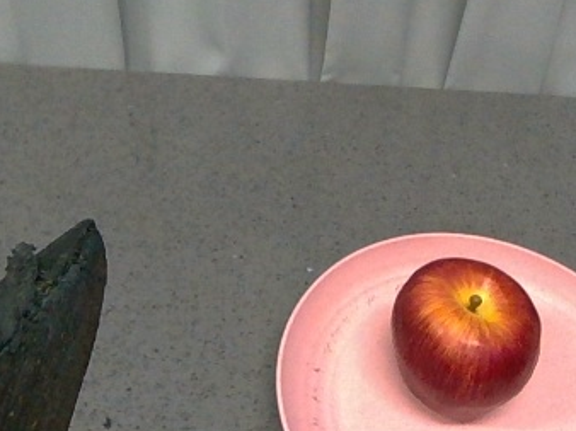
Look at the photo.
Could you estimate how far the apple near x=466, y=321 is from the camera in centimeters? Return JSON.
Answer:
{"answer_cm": 35.5}
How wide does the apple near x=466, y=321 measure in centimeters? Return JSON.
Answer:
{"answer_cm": 8.1}
